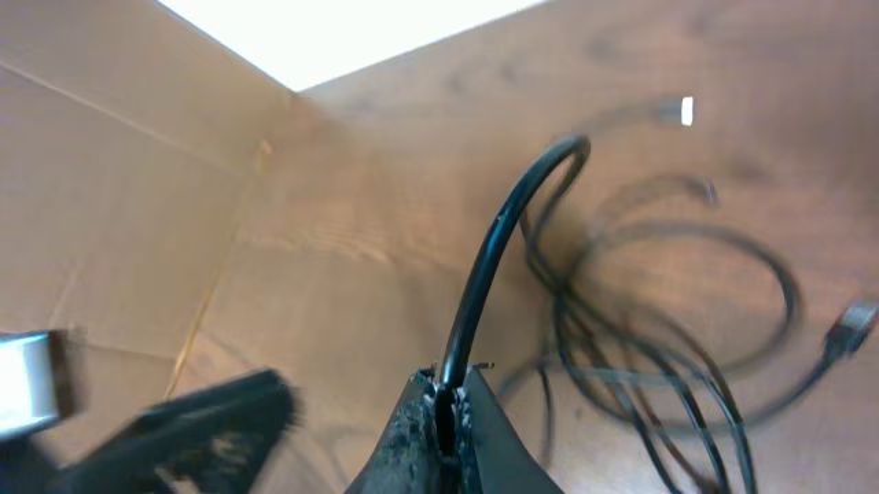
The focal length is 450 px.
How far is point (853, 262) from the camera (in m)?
0.261
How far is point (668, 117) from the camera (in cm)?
37.0
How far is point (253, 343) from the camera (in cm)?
69.6
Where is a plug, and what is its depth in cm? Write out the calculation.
Position in the image: (853, 327)
Opposite edges: (828, 359), (872, 301)
Size in the image = sqrt((872 - 828)**2 + (359 - 301)**2) = 73 px
True size ~ 4.0 cm
Depth = focal length * true size / size in the image = 450 * 4.0 / 73 = 24.7 cm
